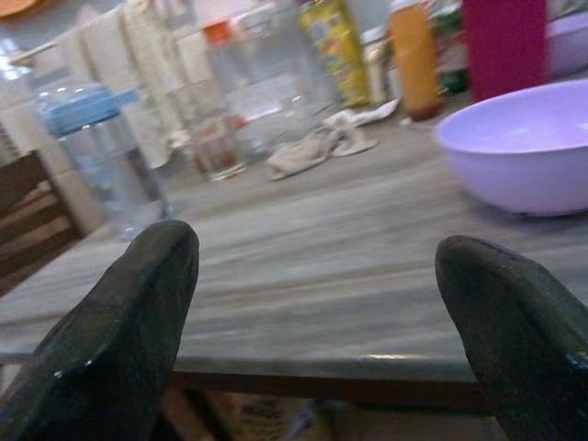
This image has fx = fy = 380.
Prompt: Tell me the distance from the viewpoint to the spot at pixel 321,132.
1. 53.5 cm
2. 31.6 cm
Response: 1

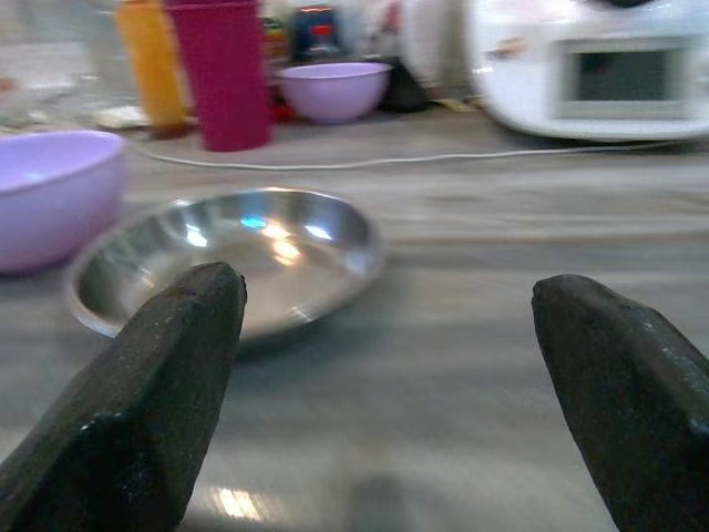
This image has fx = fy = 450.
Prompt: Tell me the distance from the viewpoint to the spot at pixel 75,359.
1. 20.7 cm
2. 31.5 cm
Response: 1

